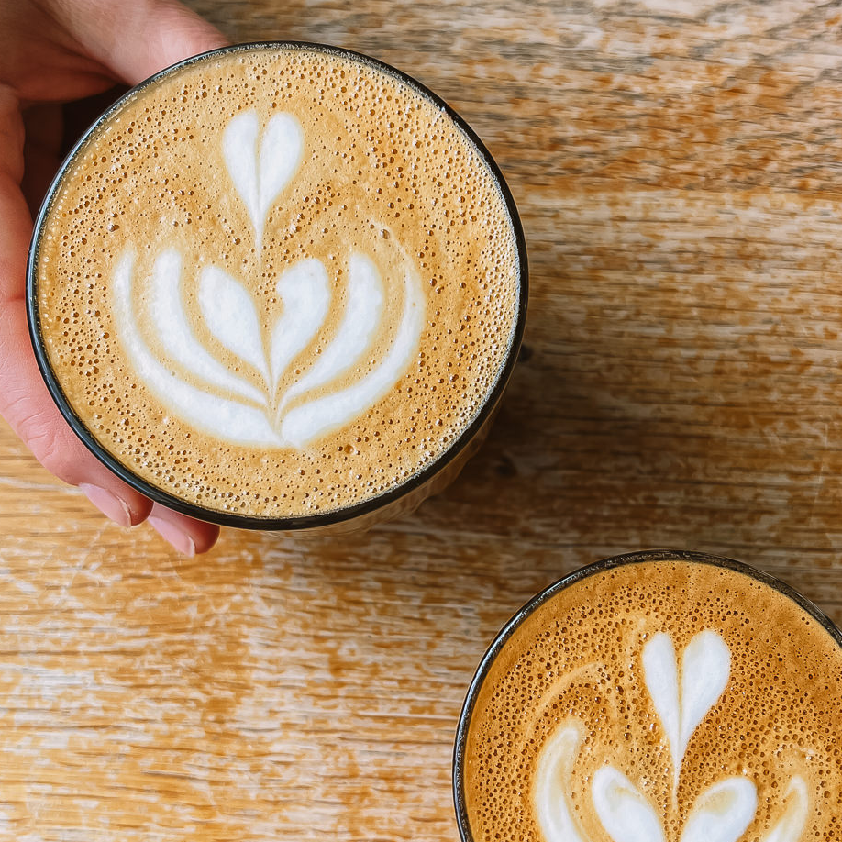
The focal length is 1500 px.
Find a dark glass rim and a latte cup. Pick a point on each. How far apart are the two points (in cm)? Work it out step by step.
Dark glass rim: at (253, 516), depth: about 26.7 cm
Latte cup: at (278, 287), depth: about 27.8 cm
Difference in the image plane: about 4.2 cm
Depth difference = 27.8 - 26.7 = 1.1 cm
Total distance = sqrt(difference in the image plane^2 + depth difference^2) = sqrt(4.2^2 + 1.1^2) = 4.3 cm
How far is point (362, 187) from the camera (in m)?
0.279
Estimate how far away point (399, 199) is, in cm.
27.8
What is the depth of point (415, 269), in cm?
27.6
